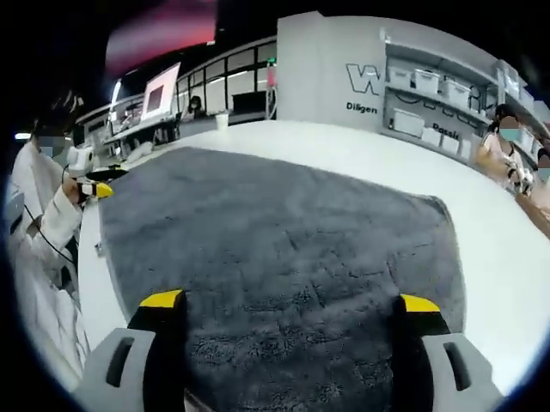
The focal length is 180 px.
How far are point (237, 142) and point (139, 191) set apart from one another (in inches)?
13.88

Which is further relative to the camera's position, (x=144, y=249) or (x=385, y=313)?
(x=144, y=249)

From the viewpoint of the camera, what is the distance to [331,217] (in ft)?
0.612

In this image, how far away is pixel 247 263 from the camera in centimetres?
13.5

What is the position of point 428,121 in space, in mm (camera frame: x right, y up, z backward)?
(1945, 1260, -1654)

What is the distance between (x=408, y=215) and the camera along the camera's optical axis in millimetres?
188

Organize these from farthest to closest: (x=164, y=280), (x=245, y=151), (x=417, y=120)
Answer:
(x=417, y=120), (x=245, y=151), (x=164, y=280)

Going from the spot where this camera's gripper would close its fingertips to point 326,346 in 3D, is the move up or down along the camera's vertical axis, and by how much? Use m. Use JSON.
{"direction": "down", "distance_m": 0.019}

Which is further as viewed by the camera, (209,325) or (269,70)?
(269,70)

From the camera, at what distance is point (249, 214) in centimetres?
19.2

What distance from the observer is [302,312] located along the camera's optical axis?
3.96 inches

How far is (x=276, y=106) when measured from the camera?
8.607 feet

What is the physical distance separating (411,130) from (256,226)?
91.94 inches

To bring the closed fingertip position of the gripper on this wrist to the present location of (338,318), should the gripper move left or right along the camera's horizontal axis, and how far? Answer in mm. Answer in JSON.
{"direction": "right", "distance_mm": 21}

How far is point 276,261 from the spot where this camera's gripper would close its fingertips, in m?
0.028

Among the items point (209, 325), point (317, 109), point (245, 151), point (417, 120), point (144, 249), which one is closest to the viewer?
point (209, 325)

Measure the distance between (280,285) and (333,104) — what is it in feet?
9.474

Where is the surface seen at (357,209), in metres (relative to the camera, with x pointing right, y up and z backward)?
(0.083, 0.006, -0.199)

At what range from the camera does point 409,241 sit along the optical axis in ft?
0.491

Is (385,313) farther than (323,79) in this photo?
No

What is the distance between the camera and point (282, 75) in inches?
92.48

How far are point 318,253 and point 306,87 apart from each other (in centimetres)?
298.9

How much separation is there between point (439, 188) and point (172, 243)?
0.464m

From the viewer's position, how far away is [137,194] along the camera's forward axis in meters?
0.244

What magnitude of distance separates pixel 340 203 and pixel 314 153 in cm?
23.8

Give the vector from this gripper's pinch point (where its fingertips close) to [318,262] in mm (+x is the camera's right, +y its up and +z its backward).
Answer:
(14, 18, -9)

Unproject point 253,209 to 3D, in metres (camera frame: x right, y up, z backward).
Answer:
(-0.036, 0.005, -0.201)
